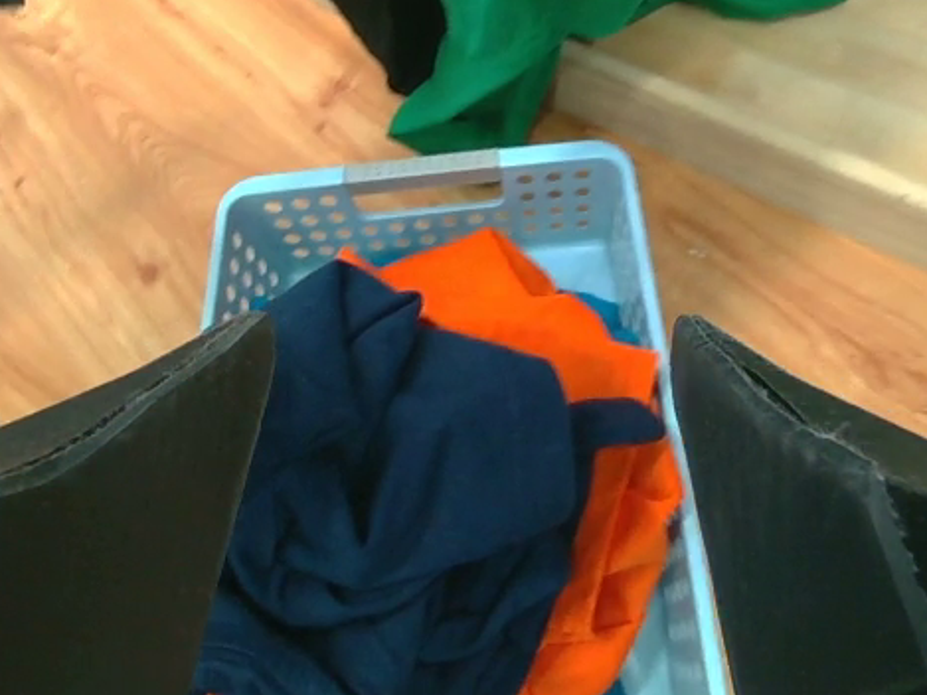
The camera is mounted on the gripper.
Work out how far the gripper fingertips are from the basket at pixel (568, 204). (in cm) Close to 27.5 cm.
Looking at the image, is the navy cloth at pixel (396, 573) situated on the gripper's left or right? It's left for the navy cloth at pixel (396, 573).
